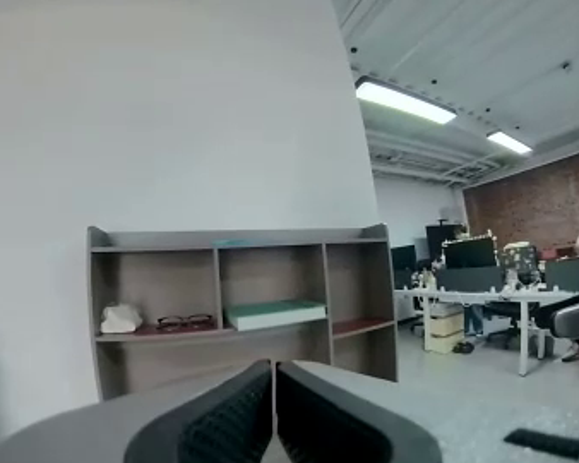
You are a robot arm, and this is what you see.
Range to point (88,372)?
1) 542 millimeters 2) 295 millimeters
1) 542 millimeters
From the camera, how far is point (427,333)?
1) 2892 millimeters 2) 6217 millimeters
1) 2892 millimeters
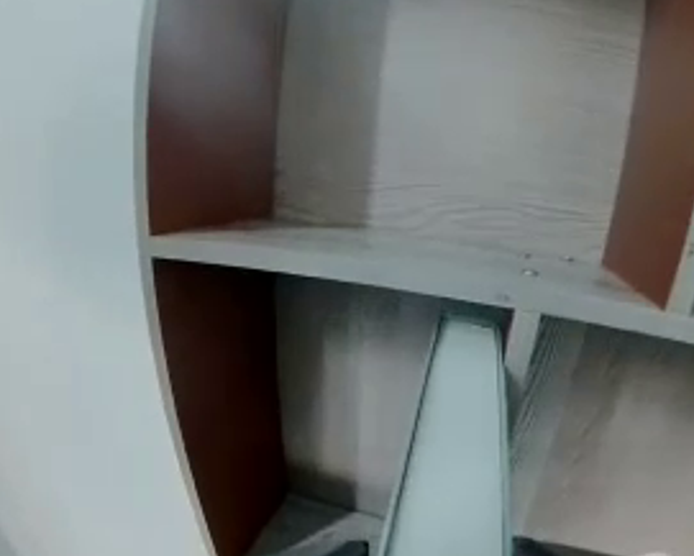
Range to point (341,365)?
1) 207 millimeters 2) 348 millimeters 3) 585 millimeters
2) 348 millimeters
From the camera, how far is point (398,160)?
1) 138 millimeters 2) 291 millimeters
2) 291 millimeters
